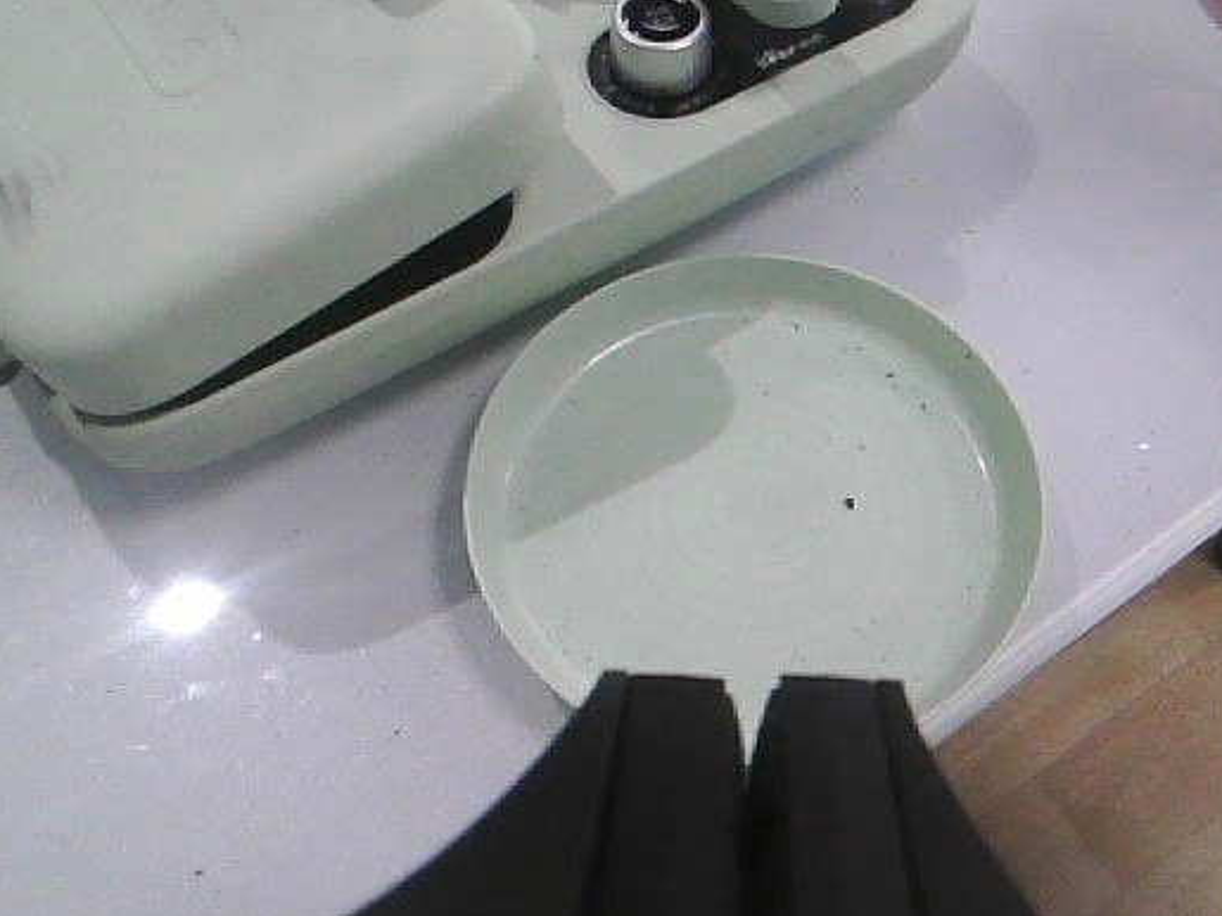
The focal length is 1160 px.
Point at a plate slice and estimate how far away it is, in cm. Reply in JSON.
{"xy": [748, 471], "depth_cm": 39.1}
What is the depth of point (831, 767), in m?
0.097
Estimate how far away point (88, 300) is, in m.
0.295
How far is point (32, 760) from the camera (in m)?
0.339
